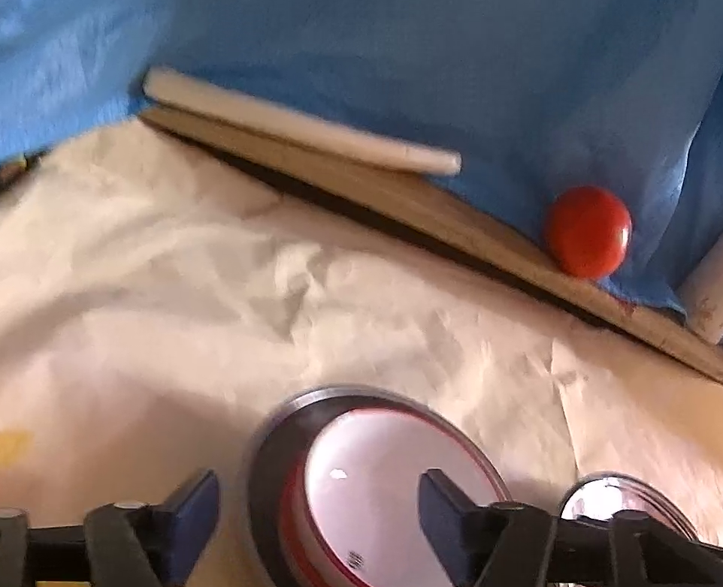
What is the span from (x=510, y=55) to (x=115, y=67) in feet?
0.883

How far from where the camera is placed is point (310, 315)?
33.8 centimetres

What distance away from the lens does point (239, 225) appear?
38.3 centimetres

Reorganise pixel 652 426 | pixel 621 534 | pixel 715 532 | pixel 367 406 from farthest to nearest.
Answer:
pixel 652 426
pixel 715 532
pixel 367 406
pixel 621 534

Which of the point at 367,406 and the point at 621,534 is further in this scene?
the point at 367,406

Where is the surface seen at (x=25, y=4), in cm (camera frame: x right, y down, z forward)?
(-13.4, -12.4, 17.9)

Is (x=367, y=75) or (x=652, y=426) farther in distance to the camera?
(x=652, y=426)

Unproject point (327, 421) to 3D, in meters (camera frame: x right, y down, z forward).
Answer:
(-0.013, 0.049, 0.212)

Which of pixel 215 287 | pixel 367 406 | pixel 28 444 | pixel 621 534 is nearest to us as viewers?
pixel 621 534

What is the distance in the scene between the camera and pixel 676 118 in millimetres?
359

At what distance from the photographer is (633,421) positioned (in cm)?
42.5

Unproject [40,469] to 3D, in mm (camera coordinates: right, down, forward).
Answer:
(-120, 65, 179)

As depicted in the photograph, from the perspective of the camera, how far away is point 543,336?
44.0cm

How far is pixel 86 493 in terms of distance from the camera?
0.602 feet

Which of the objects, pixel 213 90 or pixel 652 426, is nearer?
pixel 213 90

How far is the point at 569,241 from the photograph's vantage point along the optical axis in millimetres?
394

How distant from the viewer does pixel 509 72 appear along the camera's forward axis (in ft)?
1.264

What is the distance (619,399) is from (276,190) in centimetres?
32.8

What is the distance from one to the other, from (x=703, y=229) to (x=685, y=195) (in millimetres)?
41

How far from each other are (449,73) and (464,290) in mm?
164

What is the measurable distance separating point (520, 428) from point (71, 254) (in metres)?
0.295

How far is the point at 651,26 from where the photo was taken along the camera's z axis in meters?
0.332

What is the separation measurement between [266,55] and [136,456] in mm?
269
